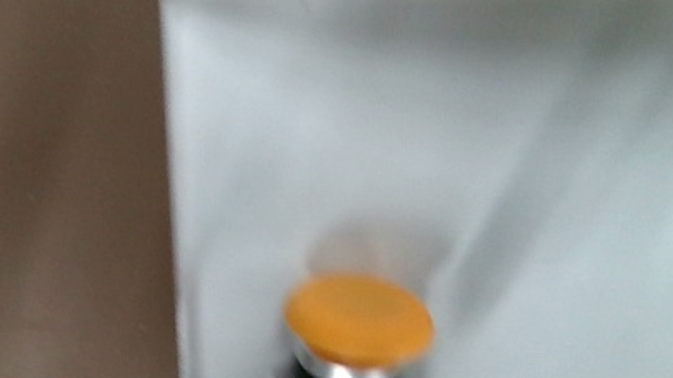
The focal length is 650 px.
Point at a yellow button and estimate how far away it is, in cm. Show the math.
Location: (355, 320)
Edge pixels: (287, 320), (430, 320)
Size in pixels = 430 - 287 = 143 px
Real size ≈ 4.2 cm
Distance from the camera = focal length × real size / size in pixels = 650 × 4.2 / 143 = 19.1 cm
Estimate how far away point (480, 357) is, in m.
0.208
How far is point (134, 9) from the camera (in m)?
0.363
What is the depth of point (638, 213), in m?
0.203
